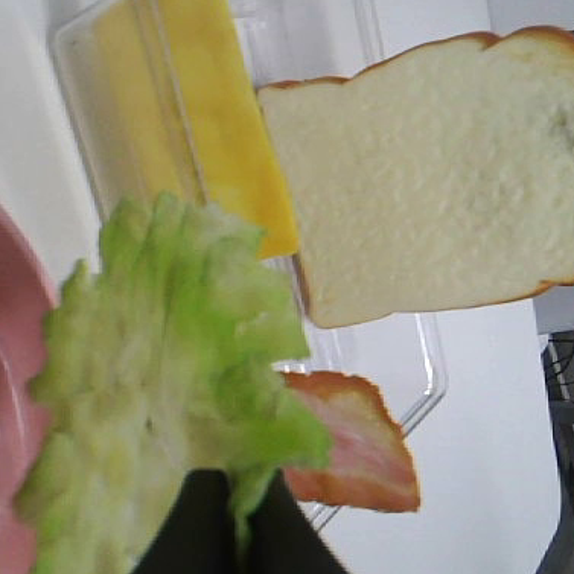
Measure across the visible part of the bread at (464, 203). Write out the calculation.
True size ≈ 10.0 cm
Opposite edges: (428, 44), (488, 303)
Apparent size = √((488 - 428)² + (303 - 44)²) = 266 px
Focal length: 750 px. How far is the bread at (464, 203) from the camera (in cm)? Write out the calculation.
Distance from the camera = focal length × true size / apparent size = 750 × 10.0 / 266 = 28.2 cm
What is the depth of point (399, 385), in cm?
38.1
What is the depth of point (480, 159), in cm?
28.0
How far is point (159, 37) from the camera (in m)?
0.209
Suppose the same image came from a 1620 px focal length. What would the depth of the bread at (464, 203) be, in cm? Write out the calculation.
Distance from the camera = focal length × true size / apparent size = 1620 × 10.0 / 266 = 60.9 cm
